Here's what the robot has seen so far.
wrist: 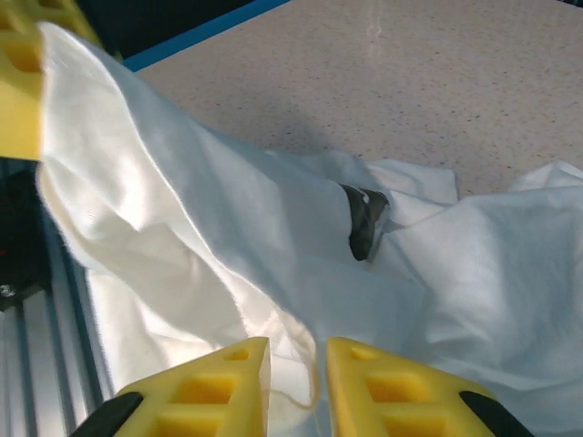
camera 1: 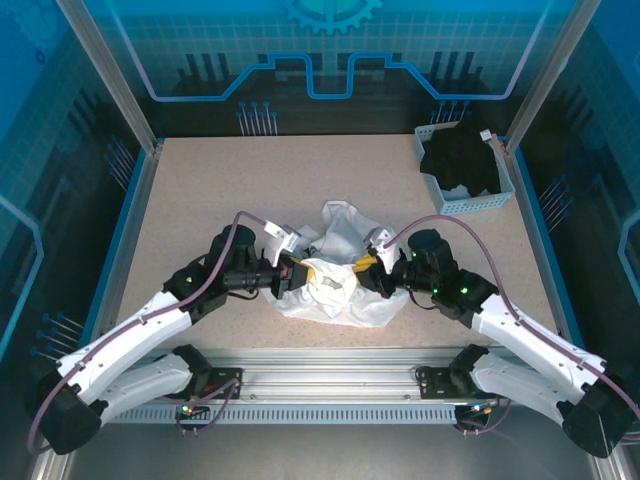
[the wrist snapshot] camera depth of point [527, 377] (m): 0.212
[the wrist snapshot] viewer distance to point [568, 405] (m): 0.209
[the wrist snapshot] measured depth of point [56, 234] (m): 0.394
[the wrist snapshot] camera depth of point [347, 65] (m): 0.495
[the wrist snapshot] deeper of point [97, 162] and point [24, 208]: point [24, 208]
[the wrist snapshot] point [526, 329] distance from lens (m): 0.219
